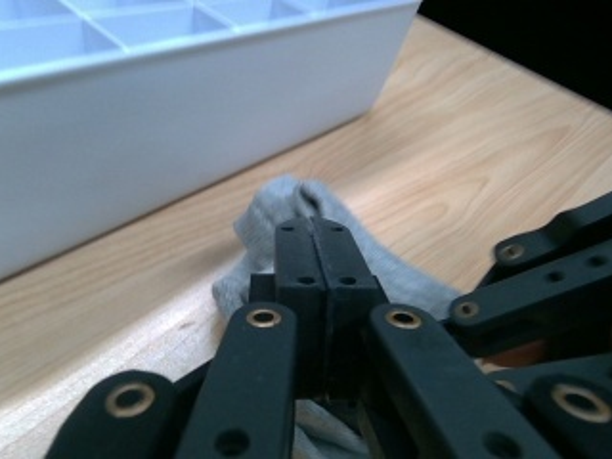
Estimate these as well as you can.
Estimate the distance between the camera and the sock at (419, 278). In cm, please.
14.3
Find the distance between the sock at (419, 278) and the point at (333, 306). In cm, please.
7.2
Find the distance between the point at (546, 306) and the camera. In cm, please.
11.2
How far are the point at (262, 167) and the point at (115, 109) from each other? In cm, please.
10.5
